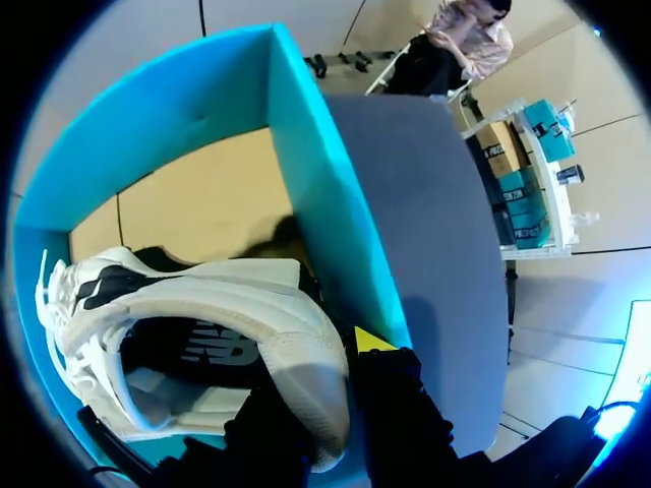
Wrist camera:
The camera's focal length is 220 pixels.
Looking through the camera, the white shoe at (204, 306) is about 6.9 centimeters away.
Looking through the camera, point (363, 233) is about 8.3 centimeters away.
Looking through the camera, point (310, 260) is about 20.5 centimeters away.
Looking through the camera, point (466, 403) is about 27.7 centimeters away.
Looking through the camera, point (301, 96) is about 8.2 centimeters away.
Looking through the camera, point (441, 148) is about 28.0 centimeters away.
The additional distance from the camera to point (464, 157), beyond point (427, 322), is 4.2 centimeters.
